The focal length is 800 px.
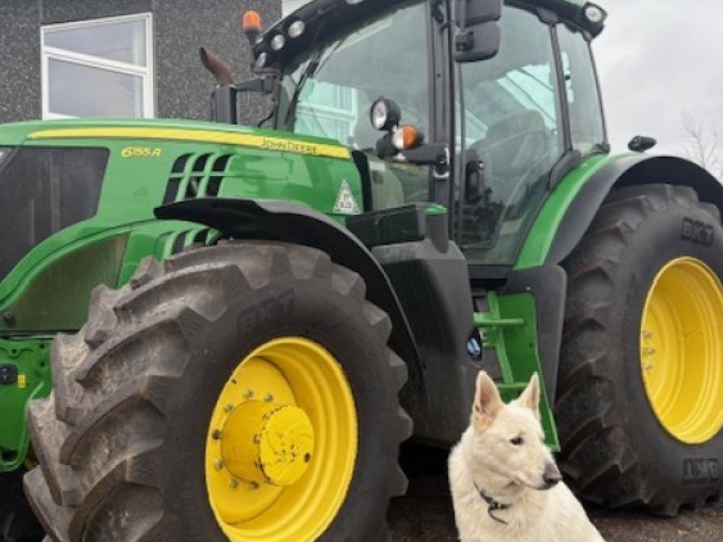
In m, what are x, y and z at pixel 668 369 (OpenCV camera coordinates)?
(1.78, 0.57, 4.73)

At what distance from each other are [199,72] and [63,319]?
690cm

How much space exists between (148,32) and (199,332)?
7.62 m

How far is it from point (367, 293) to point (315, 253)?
0.46 meters

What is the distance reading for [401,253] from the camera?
3.42m

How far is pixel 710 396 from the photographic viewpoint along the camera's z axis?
15.2ft

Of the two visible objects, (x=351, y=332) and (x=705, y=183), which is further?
(x=705, y=183)

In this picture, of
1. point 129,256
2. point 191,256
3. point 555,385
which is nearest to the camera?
point 191,256

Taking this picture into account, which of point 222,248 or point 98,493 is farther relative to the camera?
point 222,248

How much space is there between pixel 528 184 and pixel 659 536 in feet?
6.28

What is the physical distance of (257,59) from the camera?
188 inches

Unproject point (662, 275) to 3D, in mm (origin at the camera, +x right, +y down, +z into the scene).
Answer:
(1680, 28, 4582)

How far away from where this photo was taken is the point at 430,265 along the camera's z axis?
3.35m

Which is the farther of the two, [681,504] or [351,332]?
[681,504]

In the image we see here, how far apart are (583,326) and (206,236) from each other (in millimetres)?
1885

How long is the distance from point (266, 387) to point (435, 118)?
1.72 metres

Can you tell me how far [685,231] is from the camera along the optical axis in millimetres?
4426

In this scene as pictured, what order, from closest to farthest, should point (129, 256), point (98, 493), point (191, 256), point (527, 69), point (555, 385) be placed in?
1. point (98, 493)
2. point (191, 256)
3. point (129, 256)
4. point (555, 385)
5. point (527, 69)

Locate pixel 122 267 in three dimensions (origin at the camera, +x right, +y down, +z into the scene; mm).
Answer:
(-965, -13, 3190)

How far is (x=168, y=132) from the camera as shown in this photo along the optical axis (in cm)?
340

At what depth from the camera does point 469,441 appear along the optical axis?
258 centimetres

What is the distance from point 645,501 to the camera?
397 centimetres

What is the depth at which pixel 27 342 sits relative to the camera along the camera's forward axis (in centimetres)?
287
